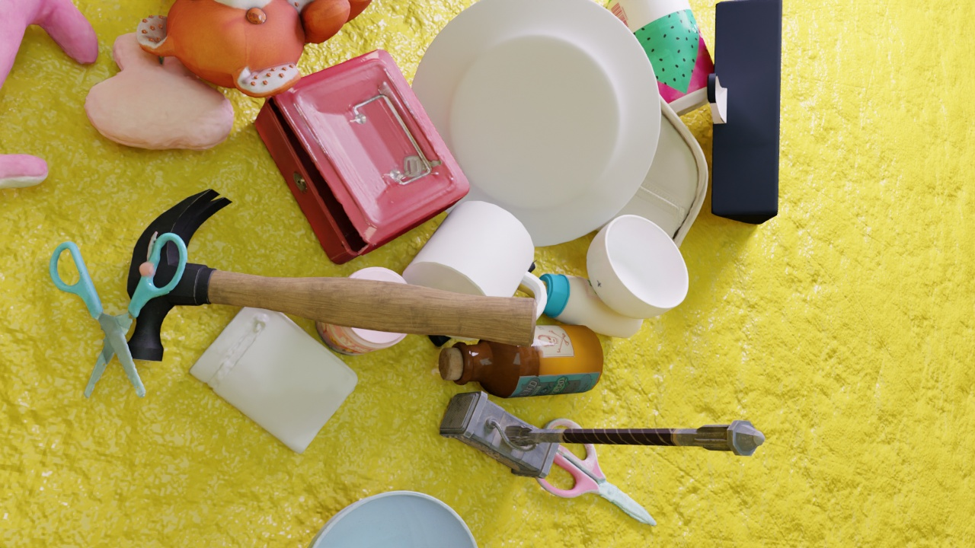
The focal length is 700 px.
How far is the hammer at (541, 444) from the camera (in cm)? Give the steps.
Opposite edges: (442, 419), (752, 454)
Real size across the view ≈ 23.5 cm
Size in the image = √((752 − 442)² + (454 − 419)²) = 312 px
Distance = focal length × real size / size in the image = 700 × 23.5 / 312 = 52.7 cm
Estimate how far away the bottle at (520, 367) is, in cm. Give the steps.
Opposite edges: (438, 368), (603, 355)
Real size across the view ≈ 15.6 cm
Size in the image = √((603 − 438)² + (368 − 355)²) = 166 px
Distance = focal length × real size / size in the image = 700 × 15.6 / 166 = 65.8 cm
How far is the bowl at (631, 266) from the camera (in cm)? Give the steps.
Opposite edges: (635, 215), (635, 318)
Real size across the view ≈ 10.3 cm
Size in the image = 318 − 215 = 103 px
Distance = focal length × real size / size in the image = 700 × 10.3 / 103 = 70.0 cm
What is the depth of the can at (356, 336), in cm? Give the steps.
Opposite edges: (318, 333), (406, 334)
Real size across the view ≈ 7.4 cm
Size in the image = √((406 − 318)² + (334 − 333)²) = 88 px
Distance = focal length × real size / size in the image = 700 × 7.4 / 88 = 58.9 cm
